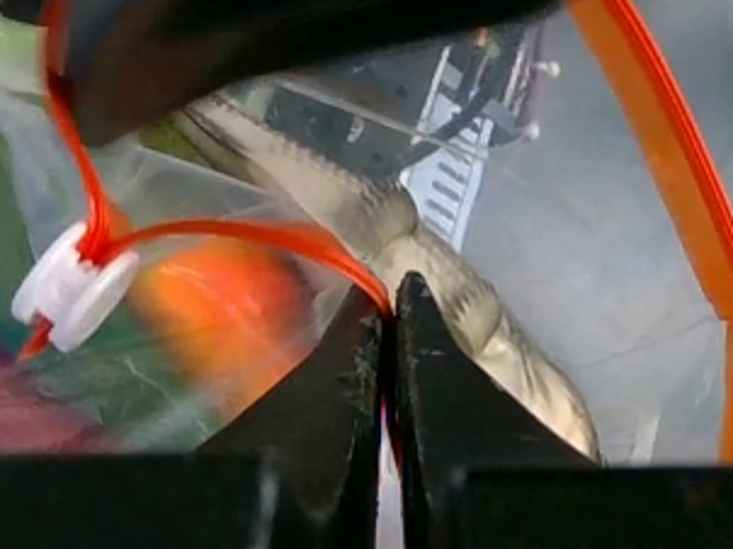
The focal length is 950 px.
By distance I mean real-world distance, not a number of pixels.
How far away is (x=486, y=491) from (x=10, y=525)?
17 millimetres

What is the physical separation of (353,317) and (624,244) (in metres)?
0.449

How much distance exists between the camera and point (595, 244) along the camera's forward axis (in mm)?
530

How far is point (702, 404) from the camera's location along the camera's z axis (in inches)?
21.82

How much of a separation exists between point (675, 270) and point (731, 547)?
1.840 feet

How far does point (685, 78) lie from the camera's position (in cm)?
61.7

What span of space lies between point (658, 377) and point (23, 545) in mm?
537

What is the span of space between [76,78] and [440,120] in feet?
1.201

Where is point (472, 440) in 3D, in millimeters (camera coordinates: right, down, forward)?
(9, 14, 85)

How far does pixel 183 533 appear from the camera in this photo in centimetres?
3.4

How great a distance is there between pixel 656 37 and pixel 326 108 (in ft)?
0.935

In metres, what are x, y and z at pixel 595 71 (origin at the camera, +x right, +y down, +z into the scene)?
(0.139, -0.125, 0.562)

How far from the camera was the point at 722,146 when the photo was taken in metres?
0.623

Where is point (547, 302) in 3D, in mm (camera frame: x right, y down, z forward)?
(95, 13, 499)

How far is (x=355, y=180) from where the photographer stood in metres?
0.432

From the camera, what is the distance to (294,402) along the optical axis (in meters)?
0.096

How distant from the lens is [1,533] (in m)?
0.034

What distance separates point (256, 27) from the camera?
113 millimetres
